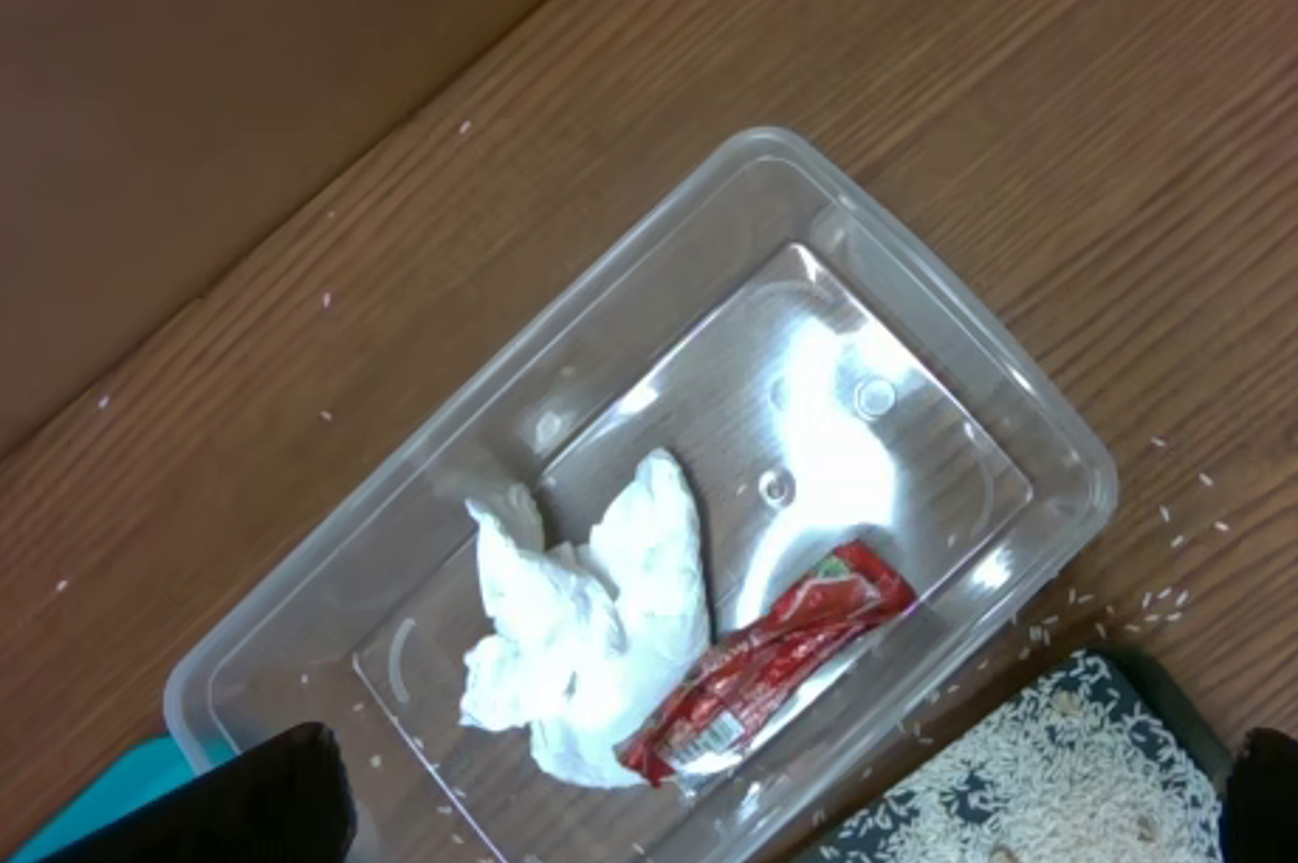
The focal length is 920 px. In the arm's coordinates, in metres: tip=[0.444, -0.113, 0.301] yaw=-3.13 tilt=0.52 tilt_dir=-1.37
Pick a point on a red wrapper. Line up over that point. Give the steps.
Red wrapper: pixel (850, 596)
Going straight down, the gripper lands at: (861, 580)
Offset right in the picture ~ -0.004 m
Offset up in the picture ~ -0.007 m
Picture right, in the arm's axes = (cos(yaw), sin(yaw)) = (cos(-3.13), sin(-3.13)) = (-1.000, -0.012)
Picture up, in the arm's axes = (-sin(yaw), cos(yaw)) = (0.012, -1.000)
Move = offset right * picture right + offset up * picture up = -0.004 * (-1.000, -0.012) + (-0.007) * (0.012, -1.000) = (0.004, 0.007) m
New position = tip + move = (0.444, -0.113) + (0.004, 0.007) = (0.448, -0.106) m
Distance to move = sqrt(0.004**2 + 0.007**2) = 0.008 m
Already lined up (within 0.02 m)? 0.008 < 0.02, so yes
